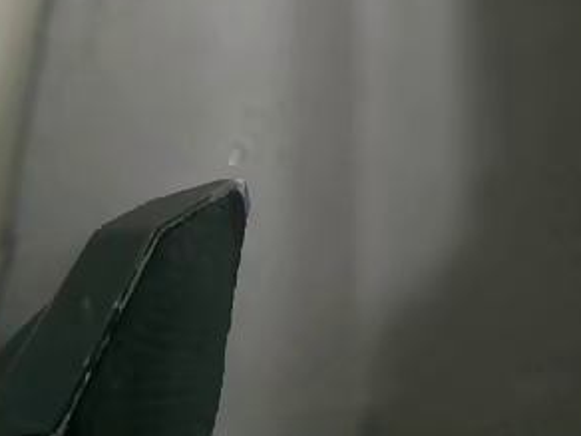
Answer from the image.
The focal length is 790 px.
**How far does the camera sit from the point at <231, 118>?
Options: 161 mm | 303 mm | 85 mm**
161 mm

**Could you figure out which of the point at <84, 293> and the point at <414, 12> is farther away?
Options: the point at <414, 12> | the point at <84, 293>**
the point at <414, 12>

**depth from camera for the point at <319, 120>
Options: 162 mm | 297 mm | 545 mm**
162 mm

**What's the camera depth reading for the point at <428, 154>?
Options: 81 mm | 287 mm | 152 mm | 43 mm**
152 mm

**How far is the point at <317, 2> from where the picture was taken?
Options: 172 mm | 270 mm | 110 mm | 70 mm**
172 mm

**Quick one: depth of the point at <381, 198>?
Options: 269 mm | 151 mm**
151 mm

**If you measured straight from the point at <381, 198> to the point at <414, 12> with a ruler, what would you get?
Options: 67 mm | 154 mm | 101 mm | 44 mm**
44 mm

